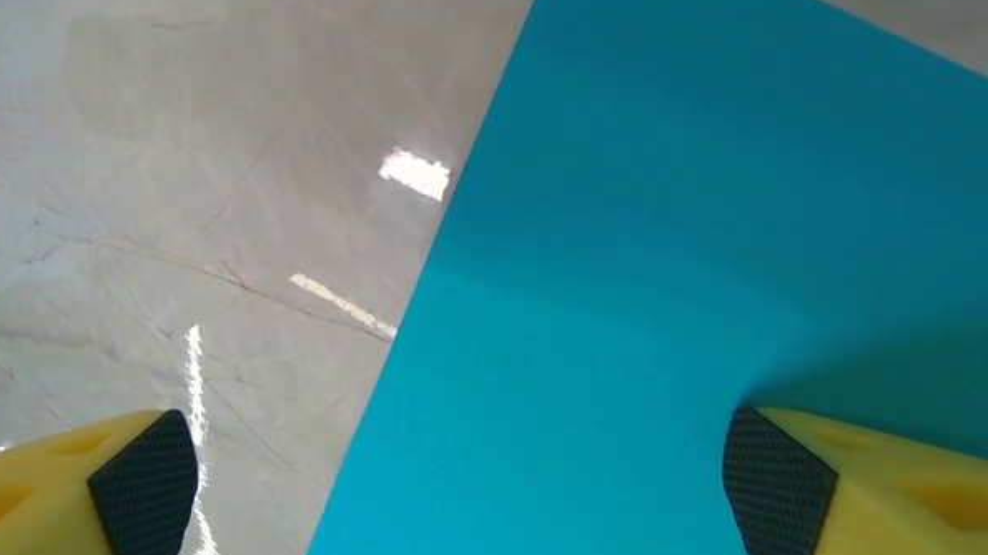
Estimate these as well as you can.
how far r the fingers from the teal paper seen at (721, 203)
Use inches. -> About 1.9 in
